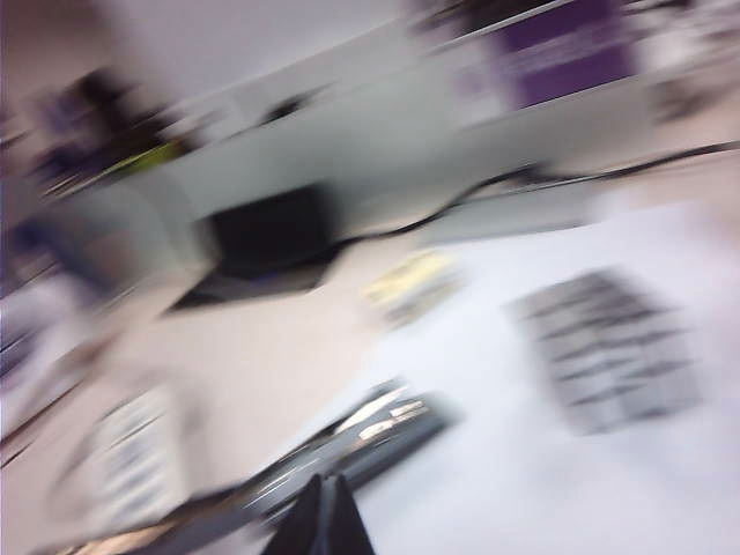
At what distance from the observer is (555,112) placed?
540mm

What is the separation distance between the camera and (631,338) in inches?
10.05

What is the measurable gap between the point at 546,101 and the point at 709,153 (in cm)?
15.7

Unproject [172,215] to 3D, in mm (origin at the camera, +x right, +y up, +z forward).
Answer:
(-314, 93, 813)

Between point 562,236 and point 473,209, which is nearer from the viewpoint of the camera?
point 562,236

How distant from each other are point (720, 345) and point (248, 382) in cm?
36.2

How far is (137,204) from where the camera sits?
0.823 meters

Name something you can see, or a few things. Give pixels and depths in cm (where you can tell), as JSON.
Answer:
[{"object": "blurry mirror cube", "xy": [607, 347]}, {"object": "dark grey stapler", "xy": [348, 441], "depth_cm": 30.8}]

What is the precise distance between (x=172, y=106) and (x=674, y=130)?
2.680ft

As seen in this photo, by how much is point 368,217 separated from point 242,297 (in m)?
0.192

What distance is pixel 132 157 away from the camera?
3.366 feet

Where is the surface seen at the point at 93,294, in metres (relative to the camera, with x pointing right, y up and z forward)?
(-0.481, -0.031, 0.897)

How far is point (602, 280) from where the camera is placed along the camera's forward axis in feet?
0.959

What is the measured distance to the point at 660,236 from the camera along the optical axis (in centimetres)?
41.3

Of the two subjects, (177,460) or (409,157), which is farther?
(409,157)

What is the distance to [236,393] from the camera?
1.532 ft

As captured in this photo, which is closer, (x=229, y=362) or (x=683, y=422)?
(x=683, y=422)

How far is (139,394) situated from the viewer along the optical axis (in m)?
0.541
